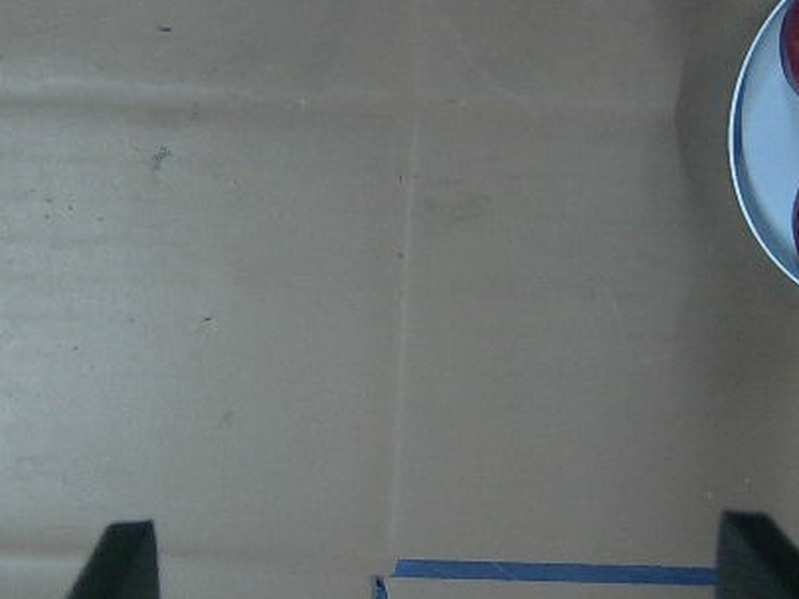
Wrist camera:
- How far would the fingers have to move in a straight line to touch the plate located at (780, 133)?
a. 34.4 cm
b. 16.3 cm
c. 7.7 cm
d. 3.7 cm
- a
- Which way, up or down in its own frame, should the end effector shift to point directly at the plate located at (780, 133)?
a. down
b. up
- b
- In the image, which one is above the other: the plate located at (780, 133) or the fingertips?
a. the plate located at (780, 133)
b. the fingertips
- a
